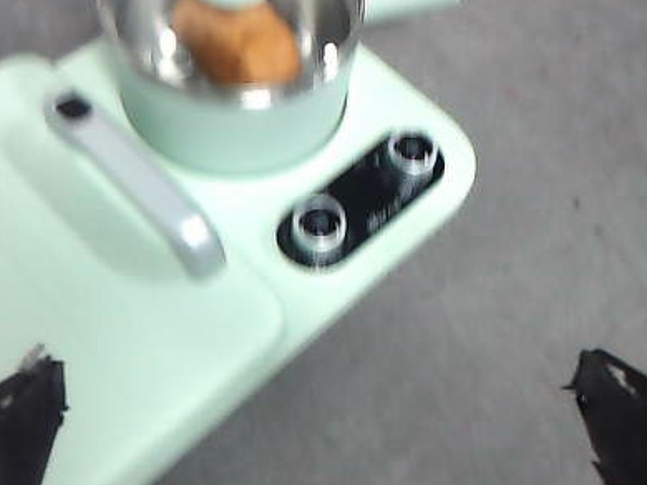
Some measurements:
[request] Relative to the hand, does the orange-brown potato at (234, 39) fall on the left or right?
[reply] left
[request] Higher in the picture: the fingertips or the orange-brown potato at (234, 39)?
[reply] the orange-brown potato at (234, 39)
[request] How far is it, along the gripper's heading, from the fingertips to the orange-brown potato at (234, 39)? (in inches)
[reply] roughly 13.3 inches
